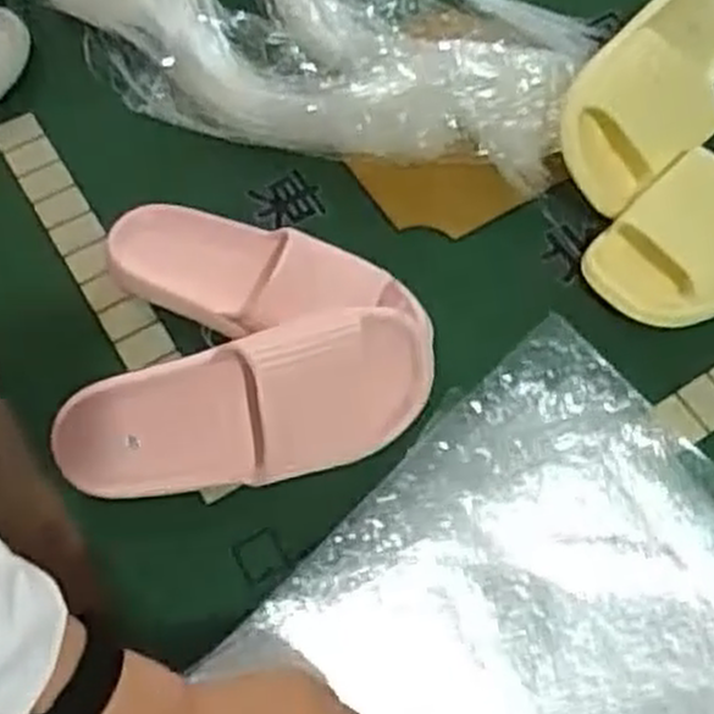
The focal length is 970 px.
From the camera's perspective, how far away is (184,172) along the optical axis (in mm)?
795

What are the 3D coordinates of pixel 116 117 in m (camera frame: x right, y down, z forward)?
(-0.200, -0.199, 0.812)

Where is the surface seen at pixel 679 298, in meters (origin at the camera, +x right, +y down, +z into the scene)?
(0.244, -0.044, 0.728)

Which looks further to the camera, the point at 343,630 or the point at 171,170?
the point at 171,170

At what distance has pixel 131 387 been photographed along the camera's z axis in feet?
2.131

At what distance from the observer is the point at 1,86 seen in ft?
2.679

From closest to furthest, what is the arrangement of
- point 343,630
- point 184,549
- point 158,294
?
point 343,630 → point 184,549 → point 158,294

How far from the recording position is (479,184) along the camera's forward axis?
0.774 metres

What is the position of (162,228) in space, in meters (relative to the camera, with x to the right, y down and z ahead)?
(-0.148, -0.098, 0.743)

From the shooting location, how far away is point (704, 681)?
0.604 metres

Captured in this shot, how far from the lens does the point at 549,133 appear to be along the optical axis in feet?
2.467

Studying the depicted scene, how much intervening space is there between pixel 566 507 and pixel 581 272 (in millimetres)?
199

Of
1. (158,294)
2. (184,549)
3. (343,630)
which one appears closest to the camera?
(343,630)

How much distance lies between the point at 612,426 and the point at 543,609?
0.130 metres

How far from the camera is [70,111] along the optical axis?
0.812 m

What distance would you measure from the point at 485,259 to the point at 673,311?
0.149m

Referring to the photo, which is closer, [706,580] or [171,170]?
[706,580]

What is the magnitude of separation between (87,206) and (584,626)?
0.491 meters

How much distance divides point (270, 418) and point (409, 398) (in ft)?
0.324

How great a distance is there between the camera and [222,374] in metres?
0.652

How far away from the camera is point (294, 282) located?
72.2 centimetres

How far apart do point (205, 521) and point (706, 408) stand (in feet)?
1.207

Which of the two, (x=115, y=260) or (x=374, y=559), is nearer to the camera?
(x=374, y=559)
